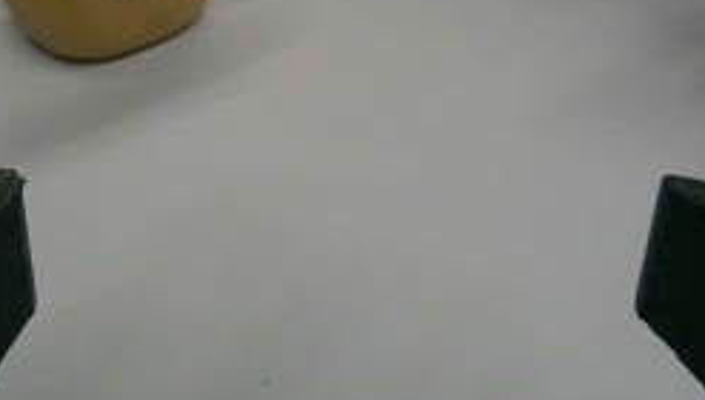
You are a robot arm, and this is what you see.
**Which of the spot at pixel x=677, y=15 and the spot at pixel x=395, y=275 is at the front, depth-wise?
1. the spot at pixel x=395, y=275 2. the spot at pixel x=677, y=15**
1

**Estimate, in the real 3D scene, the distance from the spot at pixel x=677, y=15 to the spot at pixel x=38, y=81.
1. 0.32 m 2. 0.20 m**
1

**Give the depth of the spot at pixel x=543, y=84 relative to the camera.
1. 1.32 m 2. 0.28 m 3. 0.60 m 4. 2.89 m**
2

